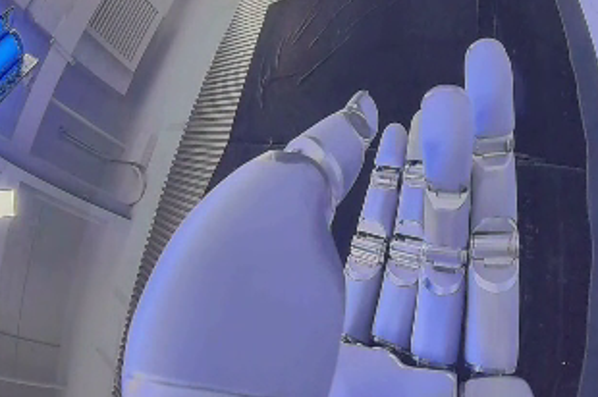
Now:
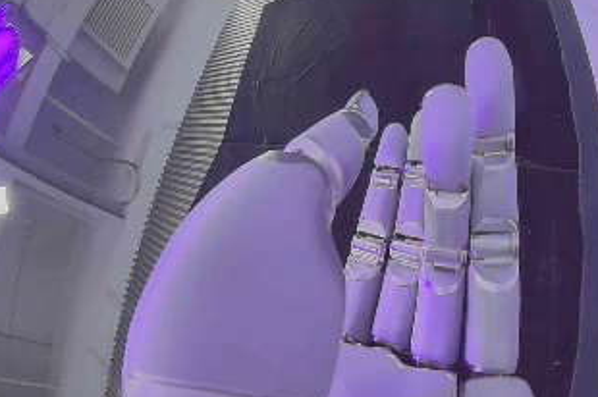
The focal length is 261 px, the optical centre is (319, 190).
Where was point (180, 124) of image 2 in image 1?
[186, 125]
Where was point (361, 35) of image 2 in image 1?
[366, 34]
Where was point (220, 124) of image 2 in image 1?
[226, 124]
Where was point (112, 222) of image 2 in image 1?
[119, 223]
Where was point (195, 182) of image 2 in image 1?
[199, 182]
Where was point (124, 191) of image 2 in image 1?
[130, 192]
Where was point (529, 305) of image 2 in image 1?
[536, 305]
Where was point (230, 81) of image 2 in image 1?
[236, 82]
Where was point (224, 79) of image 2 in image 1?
[230, 80]
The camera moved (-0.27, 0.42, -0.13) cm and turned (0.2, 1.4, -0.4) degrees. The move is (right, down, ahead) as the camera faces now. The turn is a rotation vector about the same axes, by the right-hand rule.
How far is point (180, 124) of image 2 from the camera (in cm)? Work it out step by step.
In image 1: (186, 125)
Lens distortion: too large to triangulate
Depth by eye ≈ 139.9 cm
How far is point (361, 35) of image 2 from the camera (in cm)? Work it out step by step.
In image 1: (366, 34)
Lens distortion: too large to triangulate
Depth by eye ≈ 99.2 cm
